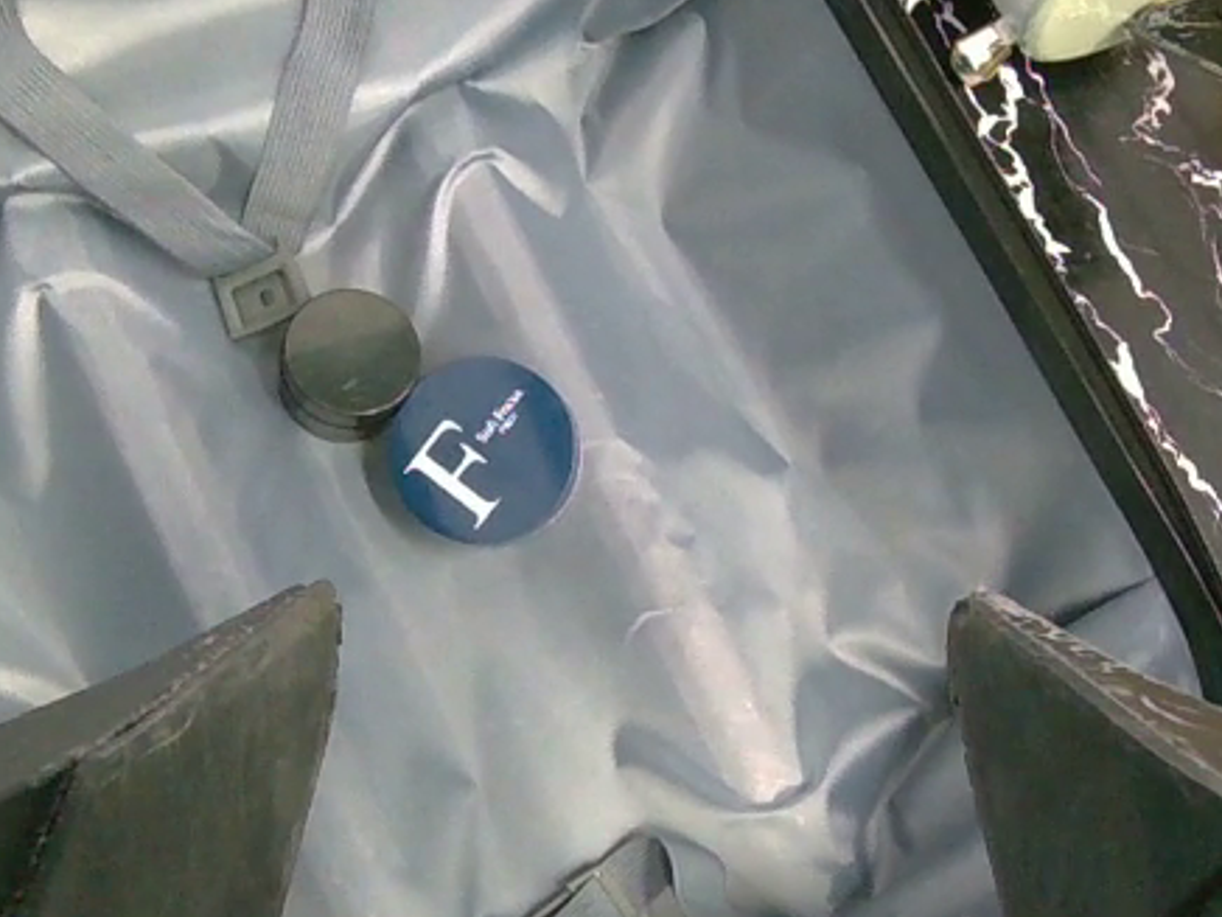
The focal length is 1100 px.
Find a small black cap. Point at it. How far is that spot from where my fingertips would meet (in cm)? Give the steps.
Where the fingertips would meet: at (640, 617), depth ≈ 14.9 cm
Small black cap: at (348, 363), depth ≈ 36.4 cm
Forward = object depth − fingertip depth = 36.4 − 14.9 = 21.5 cm
Right of the fingertips ≈ -10.0 cm
Down from the fingertips ≈ -5.7 cm
Straight-line distance = √(forward² + right² + down²) = √(21.5² + (-10.0)² + (-5.7)²) = 24.4 cm
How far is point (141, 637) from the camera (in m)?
0.340
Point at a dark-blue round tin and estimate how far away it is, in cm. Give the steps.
Location: (477, 450)
Edges: (453, 362), (512, 540)
Size in the image = √((512 − 453)² + (540 − 362)²) = 188 px
True size ≈ 6.4 cm
Distance = focal length × true size / size in the image = 1100 × 6.4 / 188 = 37.4 cm
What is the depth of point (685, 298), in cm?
43.7
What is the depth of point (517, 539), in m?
0.366
